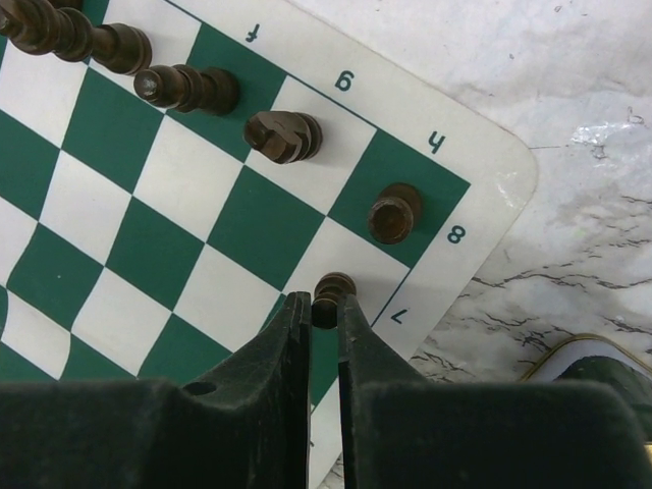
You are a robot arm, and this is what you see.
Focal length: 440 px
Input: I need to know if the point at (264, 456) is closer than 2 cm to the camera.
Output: no
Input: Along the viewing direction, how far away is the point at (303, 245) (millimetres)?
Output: 171 mm
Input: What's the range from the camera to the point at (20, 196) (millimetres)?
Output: 199 mm
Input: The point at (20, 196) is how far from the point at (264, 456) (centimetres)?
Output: 19.4 cm
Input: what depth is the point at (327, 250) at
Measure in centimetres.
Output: 16.9 cm
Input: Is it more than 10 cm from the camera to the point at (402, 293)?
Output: yes
